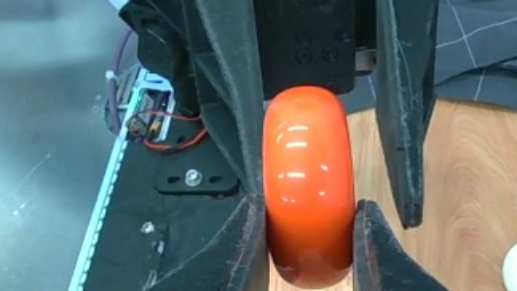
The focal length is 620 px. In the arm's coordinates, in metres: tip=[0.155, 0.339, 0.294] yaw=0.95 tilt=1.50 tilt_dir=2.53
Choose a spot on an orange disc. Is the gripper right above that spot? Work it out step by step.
Orange disc: pixel (305, 144)
Spot straight below the gripper: (314, 215)
Offset right in the picture ~ 0.001 m
Offset up in the picture ~ 0.004 m
Picture right, in the arm's axes = (cos(yaw), sin(yaw)) = (cos(0.95), sin(0.95)) = (0.582, 0.813)
Picture up, in the arm's axes = (-sin(yaw), cos(yaw)) = (-0.813, 0.582)
Move = offset right * picture right + offset up * picture up = 0.001 * (0.582, 0.813) + 0.004 * (-0.813, 0.582) = (-0.003, 0.003) m
Goal = tip + move = (0.155, 0.339) + (-0.003, 0.003) = (0.152, 0.342) m
Length of the move = sqrt((-0.003)**2 + 0.003**2) = 0.004 m
Lined up (within 0.02 m)? 0.004 < 0.02, so yes
